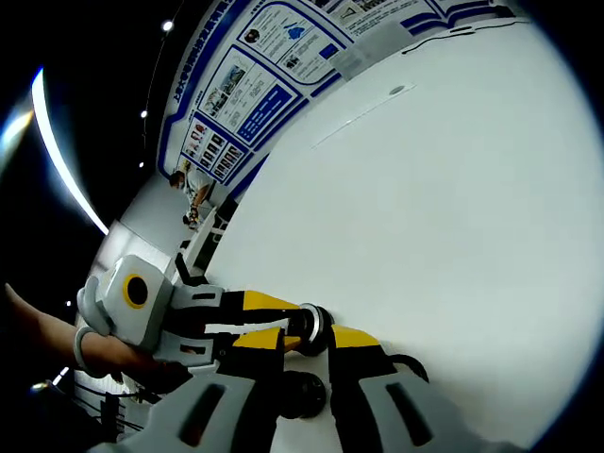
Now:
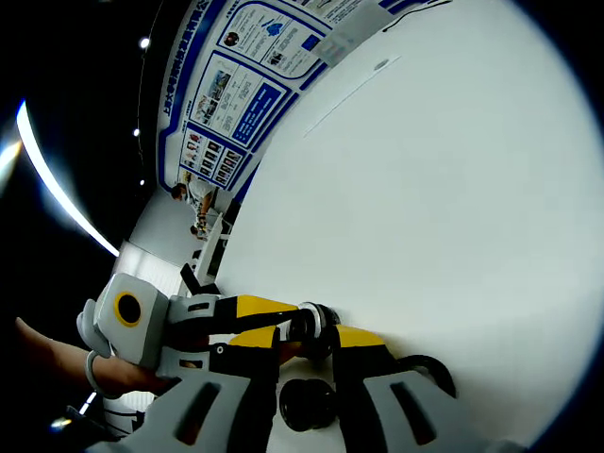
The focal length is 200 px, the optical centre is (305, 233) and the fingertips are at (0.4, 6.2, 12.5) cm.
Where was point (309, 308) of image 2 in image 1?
[309, 308]
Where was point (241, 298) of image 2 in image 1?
[248, 293]
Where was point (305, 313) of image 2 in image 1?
[305, 313]
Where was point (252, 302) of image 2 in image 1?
[258, 298]
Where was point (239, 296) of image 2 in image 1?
[246, 291]
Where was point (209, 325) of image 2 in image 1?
[213, 314]
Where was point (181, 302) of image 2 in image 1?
[186, 290]
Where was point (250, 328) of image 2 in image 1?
[253, 322]
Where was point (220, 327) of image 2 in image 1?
[223, 317]
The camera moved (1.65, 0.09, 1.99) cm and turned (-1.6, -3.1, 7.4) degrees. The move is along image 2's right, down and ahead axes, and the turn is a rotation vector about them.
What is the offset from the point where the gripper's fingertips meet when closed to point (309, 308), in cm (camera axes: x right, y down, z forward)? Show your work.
In image 1: (309, 308)
Lens distortion: small
Corrected for the turn = (309, 308) rotated by (1.6, 3.1, -7.4) degrees = (329, 300)
Parallax in x = 329 - 309 = 20 px
Pixels from centre = 329 - 305 = 24 px
Depth = (focal length * move right - pixels from centre * move ahead) / parallax = (200 * 1.65 - 24 * 1.99) / 20 = (330 - 47.76) / 20 = 282.24 / 20 = 14.1 cm
Right of the camera ≈ 0.2 cm
Down from the camera ≈ 5.5 cm
Offset = (right, down, depth) - fingertips = (0.2, 5.5, 14.1) - (0.4, 6.2, 12.5) = (-0.2, -0.7, 1.6) cm
Between the fingers? no
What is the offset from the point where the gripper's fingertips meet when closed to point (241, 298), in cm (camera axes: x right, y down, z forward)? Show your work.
In image 1: (248, 293)
Lens distortion: small
Corrected for the turn = (248, 293) rotated by (1.6, 3.1, -7.4) degrees = (268, 292)
Parallax in x = 268 - 241 = 27 px
Pixels from centre = 268 - 305 = -37 px
Depth = (focal length * move right - pixels from centre * move ahead) / parallax = (200 * 1.65 - (-37) * 1.99) / 27 = (330 - (-73.63)) / 27 = 403.63 / 27 = 14.9 cm
Right of the camera ≈ -5.2 cm
Down from the camera ≈ 5.3 cm
Offset = (right, down, depth) - fingertips = (-5.2, 5.3, 14.9) - (0.4, 6.2, 12.5) = (-5.6, -0.9, 2.4) cm
Between the fingers? no
